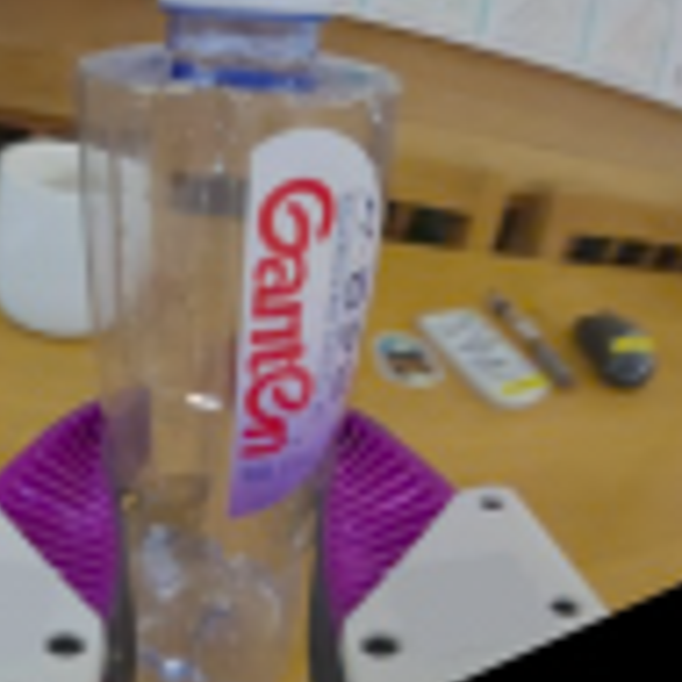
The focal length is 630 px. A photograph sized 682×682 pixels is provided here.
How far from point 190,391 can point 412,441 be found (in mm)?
279

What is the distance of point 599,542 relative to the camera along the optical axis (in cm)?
32.6

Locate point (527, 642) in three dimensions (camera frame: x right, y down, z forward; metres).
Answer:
(0.028, 0.044, 0.077)

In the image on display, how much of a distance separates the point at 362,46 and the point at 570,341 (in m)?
0.33

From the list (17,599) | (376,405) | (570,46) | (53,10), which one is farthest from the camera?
(570,46)

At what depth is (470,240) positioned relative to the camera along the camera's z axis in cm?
63.2

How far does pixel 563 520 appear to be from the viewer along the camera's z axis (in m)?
0.34

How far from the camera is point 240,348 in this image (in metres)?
0.10

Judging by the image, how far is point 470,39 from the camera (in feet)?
1.77

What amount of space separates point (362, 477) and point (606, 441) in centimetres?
33.9

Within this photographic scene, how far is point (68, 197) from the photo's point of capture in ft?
0.96

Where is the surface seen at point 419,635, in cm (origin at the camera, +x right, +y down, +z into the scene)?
(1.3, 4.3, 8.1)

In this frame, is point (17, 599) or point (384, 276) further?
point (384, 276)

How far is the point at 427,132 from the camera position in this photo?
60.3 cm

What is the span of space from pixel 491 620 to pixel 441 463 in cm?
27.9

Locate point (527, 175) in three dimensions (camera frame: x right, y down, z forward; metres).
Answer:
(0.209, -0.167, 0.652)

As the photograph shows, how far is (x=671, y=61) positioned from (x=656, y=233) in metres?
0.21

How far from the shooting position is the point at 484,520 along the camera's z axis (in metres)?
0.11

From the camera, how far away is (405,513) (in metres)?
0.11

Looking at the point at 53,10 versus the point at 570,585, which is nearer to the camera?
the point at 570,585

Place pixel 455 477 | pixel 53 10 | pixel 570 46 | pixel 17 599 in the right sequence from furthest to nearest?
pixel 570 46, pixel 53 10, pixel 455 477, pixel 17 599

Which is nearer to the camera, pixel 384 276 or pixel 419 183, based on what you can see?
pixel 384 276

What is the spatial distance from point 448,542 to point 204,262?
0.06m
